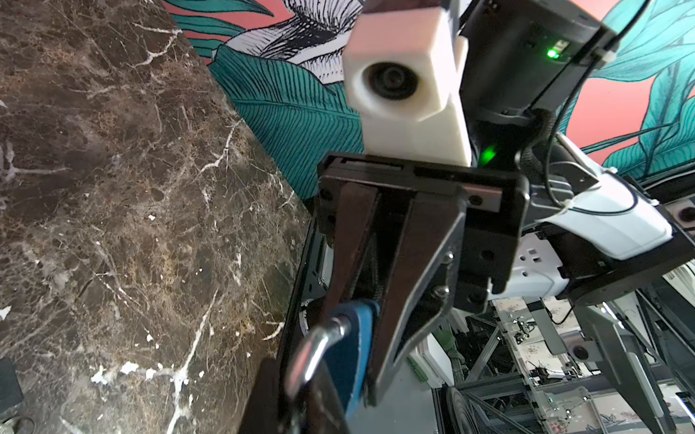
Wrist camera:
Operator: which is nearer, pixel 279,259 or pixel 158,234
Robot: Pixel 158,234.
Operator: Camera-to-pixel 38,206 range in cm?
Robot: 23.1 centimeters.
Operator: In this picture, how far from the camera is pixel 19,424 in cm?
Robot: 18.7 centimeters.
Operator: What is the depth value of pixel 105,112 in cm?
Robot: 31.8 centimeters.
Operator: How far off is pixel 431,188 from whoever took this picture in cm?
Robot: 16.1 centimeters.
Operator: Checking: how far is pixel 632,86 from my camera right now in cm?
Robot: 62.5 centimeters.
